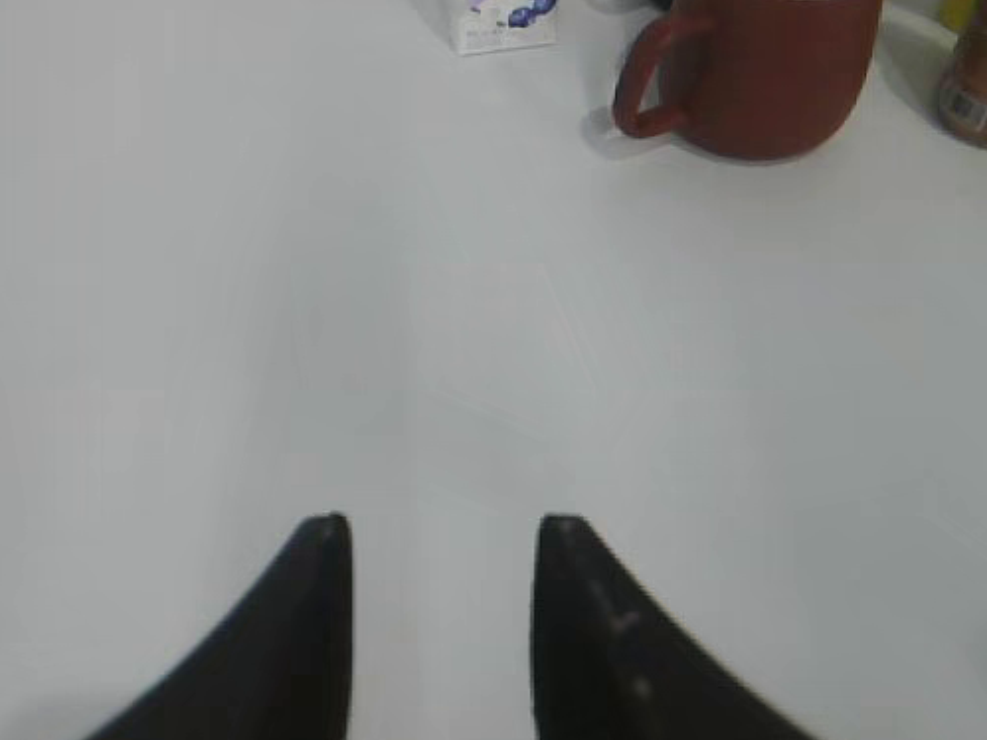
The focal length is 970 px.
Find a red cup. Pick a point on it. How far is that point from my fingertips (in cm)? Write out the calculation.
Where the fingertips would meet: pixel (436, 581), depth ≈ 12.0 cm
Red cup: pixel (778, 32), depth ≈ 39.5 cm
Ahead = object depth - fingertip depth = 39.5 - 12.0 = 27.5 cm
Right of the fingertips ≈ 14.3 cm
Down from the fingertips ≈ -15.0 cm
Distance = √(ahead² + right² + down²) = √(27.5² + 14.3² + (-15.0)²) = 34.4 cm
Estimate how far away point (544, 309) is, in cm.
38.8
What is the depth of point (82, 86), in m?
0.502
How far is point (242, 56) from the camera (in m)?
0.517
